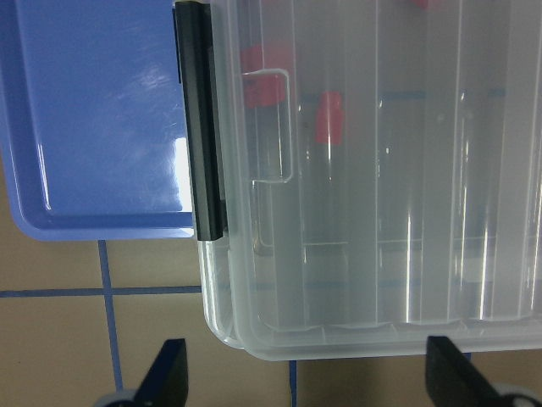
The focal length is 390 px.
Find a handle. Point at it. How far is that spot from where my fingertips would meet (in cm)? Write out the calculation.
Where the fingertips would meet: at (303, 345), depth ~ 16.0 cm
Handle: at (190, 14), depth ~ 27.6 cm
Ahead = object depth - fingertip depth = 27.6 - 16.0 = 11.6 cm
Right of the fingertips ~ -7.1 cm
Down from the fingertips ~ -19.1 cm
Total distance = sqrt(ahead**2 + right**2 + down**2) = sqrt(11.6**2 + (-7.1)**2 + (-19.1)**2) = 23.4 cm
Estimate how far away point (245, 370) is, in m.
0.537
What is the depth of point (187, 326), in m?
0.522
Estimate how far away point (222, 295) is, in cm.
32.6
